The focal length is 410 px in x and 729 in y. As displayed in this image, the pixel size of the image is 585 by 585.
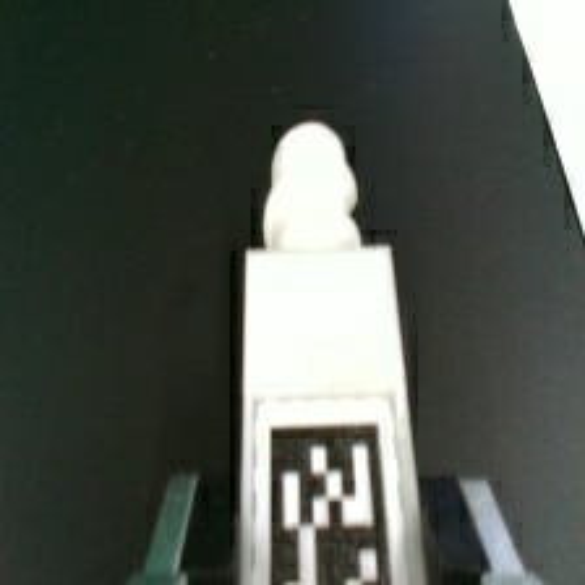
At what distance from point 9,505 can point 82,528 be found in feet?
0.062

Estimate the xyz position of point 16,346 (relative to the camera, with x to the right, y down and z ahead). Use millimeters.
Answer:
(-76, 9, 113)

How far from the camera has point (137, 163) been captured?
13.4 cm

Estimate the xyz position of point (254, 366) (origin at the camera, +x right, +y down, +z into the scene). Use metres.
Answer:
(-0.008, 0.008, 0.078)

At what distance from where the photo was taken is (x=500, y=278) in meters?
0.123

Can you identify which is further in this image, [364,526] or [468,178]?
[468,178]

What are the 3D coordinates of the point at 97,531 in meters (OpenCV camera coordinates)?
(-0.047, 0.033, 0.099)

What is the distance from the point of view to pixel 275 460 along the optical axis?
0.241ft

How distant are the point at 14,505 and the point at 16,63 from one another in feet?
0.306

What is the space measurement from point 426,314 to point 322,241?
5.0 centimetres

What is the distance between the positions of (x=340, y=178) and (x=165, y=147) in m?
0.066

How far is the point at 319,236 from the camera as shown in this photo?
8.2 cm

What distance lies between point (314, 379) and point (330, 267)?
0.015m

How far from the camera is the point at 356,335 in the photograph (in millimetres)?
81

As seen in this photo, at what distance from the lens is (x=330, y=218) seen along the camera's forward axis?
0.281 feet

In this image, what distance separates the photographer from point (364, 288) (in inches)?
3.31

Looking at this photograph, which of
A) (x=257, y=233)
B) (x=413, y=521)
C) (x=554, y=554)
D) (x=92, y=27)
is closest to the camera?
(x=413, y=521)

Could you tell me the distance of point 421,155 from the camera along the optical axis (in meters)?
0.137

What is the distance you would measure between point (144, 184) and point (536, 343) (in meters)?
0.120

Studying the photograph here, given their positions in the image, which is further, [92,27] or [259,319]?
[92,27]

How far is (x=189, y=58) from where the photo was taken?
0.150 m

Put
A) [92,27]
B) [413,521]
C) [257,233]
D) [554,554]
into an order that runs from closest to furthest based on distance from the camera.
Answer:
[413,521]
[554,554]
[257,233]
[92,27]

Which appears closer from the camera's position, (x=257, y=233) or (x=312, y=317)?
(x=312, y=317)
